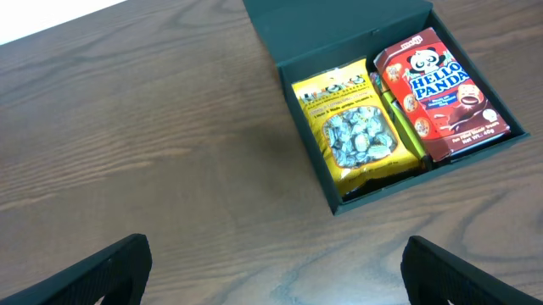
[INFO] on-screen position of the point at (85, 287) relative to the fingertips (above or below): Below.
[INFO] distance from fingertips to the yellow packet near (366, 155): 26.0 centimetres.
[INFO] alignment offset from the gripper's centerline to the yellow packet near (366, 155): 11.1 centimetres to the right, 7.4 centimetres down.
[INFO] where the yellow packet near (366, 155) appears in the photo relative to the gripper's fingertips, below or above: Above.
